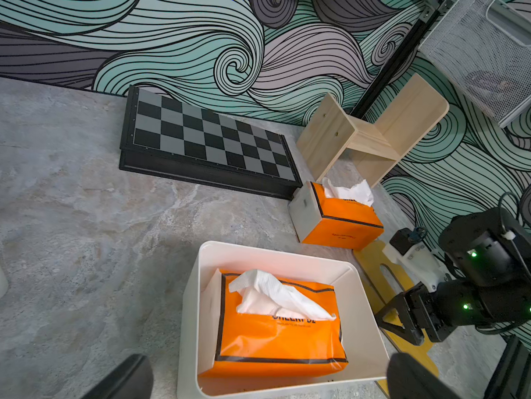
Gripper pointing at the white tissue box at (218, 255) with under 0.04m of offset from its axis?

No

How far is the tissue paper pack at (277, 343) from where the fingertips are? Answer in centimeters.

16.8cm from the fingertips.

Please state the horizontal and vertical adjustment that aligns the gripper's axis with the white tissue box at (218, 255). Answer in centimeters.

It's 5.5cm left and 6.0cm down in the gripper's frame.

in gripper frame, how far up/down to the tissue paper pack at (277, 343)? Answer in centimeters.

It's 12.5cm down.

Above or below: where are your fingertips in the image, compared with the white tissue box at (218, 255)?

In the image, the fingertips are below the white tissue box at (218, 255).

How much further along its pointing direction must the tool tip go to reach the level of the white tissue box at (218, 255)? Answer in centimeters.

Something like 16.3cm.

